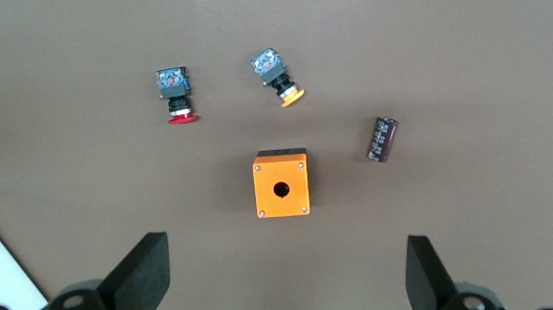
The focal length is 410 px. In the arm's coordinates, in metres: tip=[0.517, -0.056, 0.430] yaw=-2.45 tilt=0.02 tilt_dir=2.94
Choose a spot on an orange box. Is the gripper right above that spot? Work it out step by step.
Orange box: at (281, 182)
Going straight down, the gripper lands at: (304, 100)
Offset right in the image ~ -0.032 m
Offset up in the image ~ -0.108 m
Image right, in the arm's axes = (cos(yaw), sin(yaw)) = (cos(-2.45), sin(-2.45)) = (-0.770, -0.638)
Image up, in the arm's axes = (-sin(yaw), cos(yaw)) = (0.638, -0.770)
Move = offset right * image right + offset up * image up = -0.032 * (-0.770, -0.638) + (-0.108) * (0.638, -0.770) = (-0.044, 0.104) m
Target = tip + move = (0.517, -0.056) + (-0.044, 0.104) = (0.473, 0.048) m
Distance to move = sqrt((-0.044)**2 + 0.104**2) = 0.113 m
Lined up (within 0.02 m)? 0.113 >= 0.02, so no
